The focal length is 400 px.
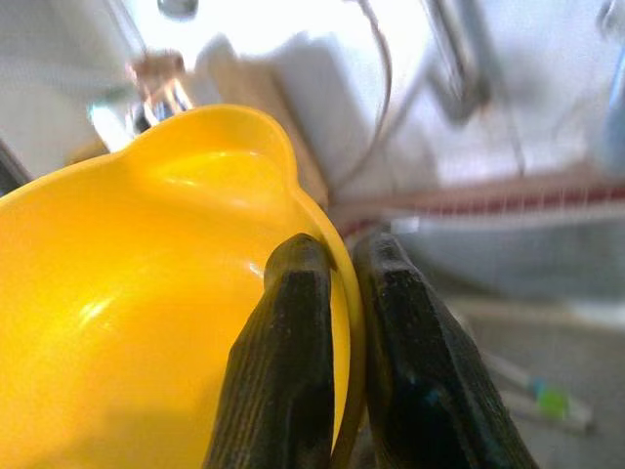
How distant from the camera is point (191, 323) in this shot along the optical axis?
145 millimetres

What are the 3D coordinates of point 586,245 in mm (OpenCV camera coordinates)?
(280, 17, 402)

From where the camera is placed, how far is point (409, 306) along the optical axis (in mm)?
67

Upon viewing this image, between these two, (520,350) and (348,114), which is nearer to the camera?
(520,350)

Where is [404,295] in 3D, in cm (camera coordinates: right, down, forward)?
(1.6, 1.1, 6.9)

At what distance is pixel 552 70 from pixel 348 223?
0.31m

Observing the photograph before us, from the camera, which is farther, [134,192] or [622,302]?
[622,302]

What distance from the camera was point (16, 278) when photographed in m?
0.14

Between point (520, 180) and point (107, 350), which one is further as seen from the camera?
point (520, 180)

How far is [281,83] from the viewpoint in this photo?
647 millimetres

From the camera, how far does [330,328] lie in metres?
0.06

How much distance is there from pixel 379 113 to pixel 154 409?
51.8cm

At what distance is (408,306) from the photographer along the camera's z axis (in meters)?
0.07

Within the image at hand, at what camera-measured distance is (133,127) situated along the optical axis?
739 mm

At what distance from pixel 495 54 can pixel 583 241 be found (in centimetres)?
22.5

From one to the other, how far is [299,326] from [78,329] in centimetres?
12.8

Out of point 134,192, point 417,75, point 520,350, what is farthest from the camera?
point 417,75

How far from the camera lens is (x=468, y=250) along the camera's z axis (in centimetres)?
50.4

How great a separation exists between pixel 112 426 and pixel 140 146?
9.8 centimetres

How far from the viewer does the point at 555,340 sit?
0.44 meters

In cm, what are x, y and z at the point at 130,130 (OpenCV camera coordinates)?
(-35.2, -18.9, 74.5)

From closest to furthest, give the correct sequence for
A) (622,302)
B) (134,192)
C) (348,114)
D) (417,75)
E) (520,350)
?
(134,192) < (622,302) < (520,350) < (417,75) < (348,114)

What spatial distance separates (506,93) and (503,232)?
162 mm
